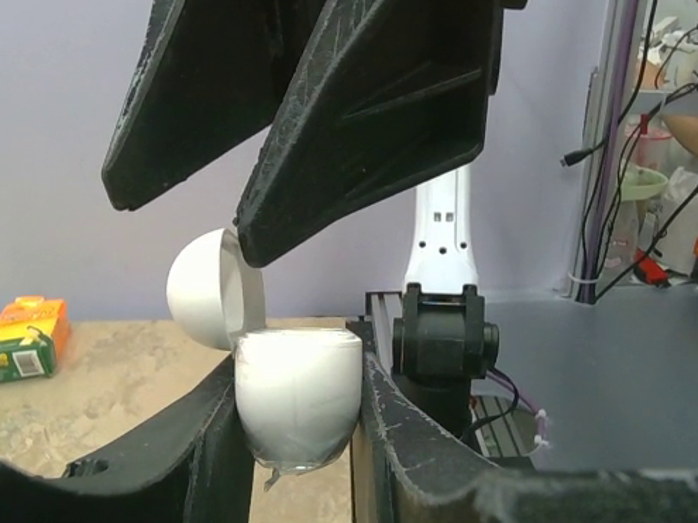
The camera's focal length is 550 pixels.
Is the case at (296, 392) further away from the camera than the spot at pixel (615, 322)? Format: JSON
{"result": false}
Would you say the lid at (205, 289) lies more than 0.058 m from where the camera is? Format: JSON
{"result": true}
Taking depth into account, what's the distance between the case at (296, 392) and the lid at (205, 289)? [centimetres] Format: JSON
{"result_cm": 2.5}
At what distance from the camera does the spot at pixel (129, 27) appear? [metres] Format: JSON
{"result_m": 0.659}
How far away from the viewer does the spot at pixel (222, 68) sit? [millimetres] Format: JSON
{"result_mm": 162}
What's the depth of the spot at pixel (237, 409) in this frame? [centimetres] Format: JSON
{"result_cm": 10.4}
